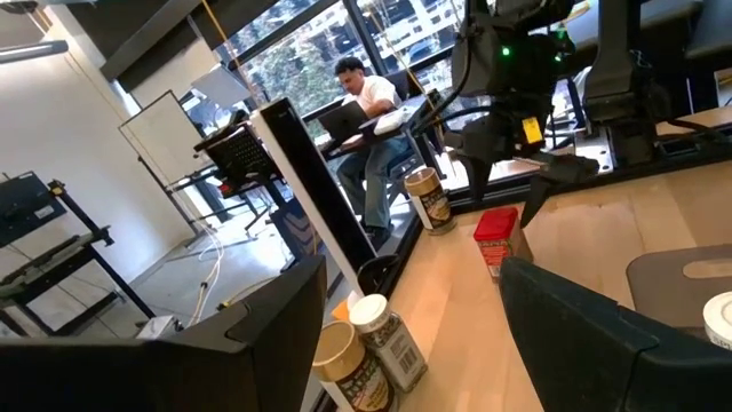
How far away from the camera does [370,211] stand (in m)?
2.748

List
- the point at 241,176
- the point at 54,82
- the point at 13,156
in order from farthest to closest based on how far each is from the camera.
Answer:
the point at 54,82 → the point at 13,156 → the point at 241,176

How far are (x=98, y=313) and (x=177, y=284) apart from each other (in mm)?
725

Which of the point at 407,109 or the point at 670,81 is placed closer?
the point at 670,81

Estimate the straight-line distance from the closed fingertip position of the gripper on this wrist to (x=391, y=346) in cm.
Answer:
30.9

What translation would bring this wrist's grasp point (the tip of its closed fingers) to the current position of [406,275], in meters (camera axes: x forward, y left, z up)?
(0.502, -0.051, -0.089)

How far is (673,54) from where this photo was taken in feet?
2.428

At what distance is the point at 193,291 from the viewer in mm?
3513

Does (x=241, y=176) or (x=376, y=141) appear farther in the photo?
(x=241, y=176)

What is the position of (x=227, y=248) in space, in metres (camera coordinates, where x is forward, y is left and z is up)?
(4.194, 1.616, -0.443)

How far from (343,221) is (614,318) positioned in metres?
1.448

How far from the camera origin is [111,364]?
35 millimetres

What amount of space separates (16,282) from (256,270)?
158.1cm

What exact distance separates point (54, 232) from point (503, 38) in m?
3.567

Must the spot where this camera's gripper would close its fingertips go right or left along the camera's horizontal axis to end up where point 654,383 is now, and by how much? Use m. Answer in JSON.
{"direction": "right", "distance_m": 0.032}

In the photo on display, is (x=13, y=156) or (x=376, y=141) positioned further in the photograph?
(x=13, y=156)

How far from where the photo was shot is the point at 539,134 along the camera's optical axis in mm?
398

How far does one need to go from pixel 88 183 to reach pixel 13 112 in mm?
801

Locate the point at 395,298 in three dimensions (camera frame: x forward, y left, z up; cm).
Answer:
(57.3, -4.0, -13.6)

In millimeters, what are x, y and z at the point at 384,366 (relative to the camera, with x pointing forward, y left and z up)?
(397, -17, -169)

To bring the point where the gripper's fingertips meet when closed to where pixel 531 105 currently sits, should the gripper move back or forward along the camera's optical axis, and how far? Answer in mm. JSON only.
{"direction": "forward", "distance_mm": 288}

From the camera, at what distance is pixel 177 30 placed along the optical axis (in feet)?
11.333

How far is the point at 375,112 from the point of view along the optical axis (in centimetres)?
252.6

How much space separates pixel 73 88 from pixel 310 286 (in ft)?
15.585

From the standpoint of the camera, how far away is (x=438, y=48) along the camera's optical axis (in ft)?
9.648

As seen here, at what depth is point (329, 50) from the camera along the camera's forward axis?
3191 millimetres

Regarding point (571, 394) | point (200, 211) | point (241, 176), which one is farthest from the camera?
point (200, 211)
